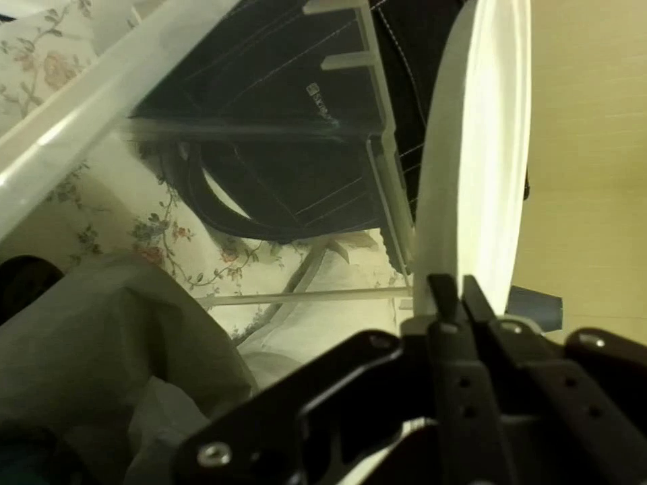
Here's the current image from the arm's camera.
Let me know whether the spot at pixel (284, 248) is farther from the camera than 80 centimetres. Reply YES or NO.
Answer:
NO.
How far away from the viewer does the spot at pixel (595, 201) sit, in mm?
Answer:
1882
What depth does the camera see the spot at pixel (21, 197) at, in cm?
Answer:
9.6
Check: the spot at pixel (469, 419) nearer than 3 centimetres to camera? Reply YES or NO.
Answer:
NO.
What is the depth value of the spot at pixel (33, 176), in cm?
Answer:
9.8
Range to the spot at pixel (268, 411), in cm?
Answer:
9.7
